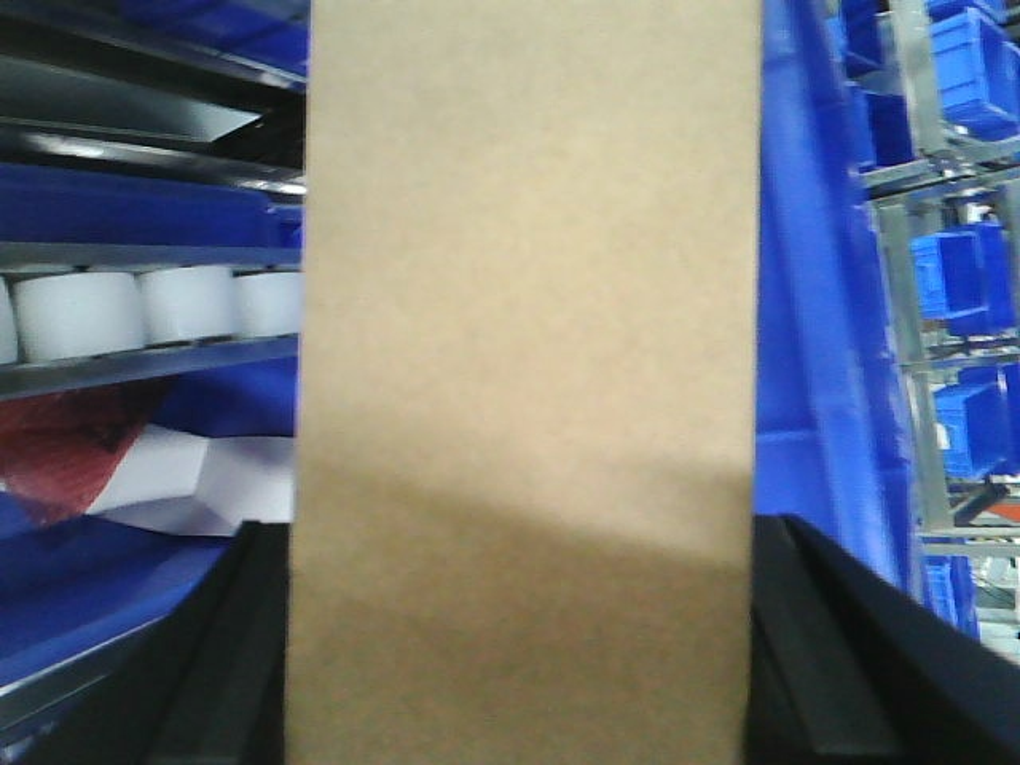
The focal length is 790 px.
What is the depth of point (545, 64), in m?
0.087
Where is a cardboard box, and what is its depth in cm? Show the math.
Position in the image: (528, 317)
Edge pixels: (301, 378), (753, 386)
Apparent size = sqrt((753 - 301)^2 + (386 - 378)^2) = 452 px
Real size: about 5.1 cm
Depth = focal length * real size / apparent size = 790 * 5.1 / 452 = 8.9 cm
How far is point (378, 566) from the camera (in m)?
0.088
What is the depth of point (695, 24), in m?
0.088
